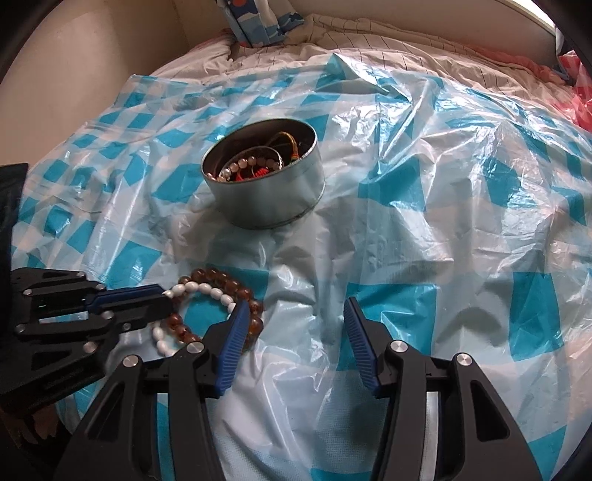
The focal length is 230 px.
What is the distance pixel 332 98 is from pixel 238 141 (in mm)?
198

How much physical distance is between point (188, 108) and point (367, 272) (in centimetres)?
53.0

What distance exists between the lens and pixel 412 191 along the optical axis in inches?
5.95

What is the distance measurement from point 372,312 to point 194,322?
11.4 centimetres

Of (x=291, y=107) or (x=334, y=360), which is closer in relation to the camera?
(x=334, y=360)

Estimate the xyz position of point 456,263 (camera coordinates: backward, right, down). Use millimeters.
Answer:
(-111, 95, 9)

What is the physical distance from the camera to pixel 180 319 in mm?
136

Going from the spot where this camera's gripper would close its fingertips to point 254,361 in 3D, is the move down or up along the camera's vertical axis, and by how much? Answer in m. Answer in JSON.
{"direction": "down", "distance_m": 0.025}

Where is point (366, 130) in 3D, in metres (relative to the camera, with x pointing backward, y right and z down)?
(-0.223, 0.078, -0.133)

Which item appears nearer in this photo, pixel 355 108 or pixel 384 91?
pixel 355 108

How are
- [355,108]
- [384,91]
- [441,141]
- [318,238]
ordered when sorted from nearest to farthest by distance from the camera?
[318,238], [441,141], [355,108], [384,91]

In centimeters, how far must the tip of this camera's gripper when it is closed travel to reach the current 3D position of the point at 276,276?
2.6

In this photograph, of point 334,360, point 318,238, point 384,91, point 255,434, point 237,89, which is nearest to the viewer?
point 255,434

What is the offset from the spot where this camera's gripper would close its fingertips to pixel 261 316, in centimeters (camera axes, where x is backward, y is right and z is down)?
(-0.4, -2.3, 0.5)

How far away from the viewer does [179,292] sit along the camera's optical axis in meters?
0.147

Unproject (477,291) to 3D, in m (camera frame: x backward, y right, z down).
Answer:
(-0.094, 0.099, 0.024)

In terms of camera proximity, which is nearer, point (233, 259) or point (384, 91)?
point (233, 259)

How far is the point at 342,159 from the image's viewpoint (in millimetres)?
208

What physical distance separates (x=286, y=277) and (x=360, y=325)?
6.0cm

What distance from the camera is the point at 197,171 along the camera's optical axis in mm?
223

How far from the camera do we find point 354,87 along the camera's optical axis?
1.024ft

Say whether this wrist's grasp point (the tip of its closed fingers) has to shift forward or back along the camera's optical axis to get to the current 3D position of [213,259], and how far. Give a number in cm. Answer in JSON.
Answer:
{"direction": "forward", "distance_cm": 3.6}

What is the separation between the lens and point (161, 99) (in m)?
0.415

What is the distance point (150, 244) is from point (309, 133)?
17.4 cm

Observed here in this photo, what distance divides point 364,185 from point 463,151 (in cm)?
11.2

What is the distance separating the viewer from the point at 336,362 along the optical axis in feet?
0.352

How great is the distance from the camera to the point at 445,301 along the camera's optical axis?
0.344ft
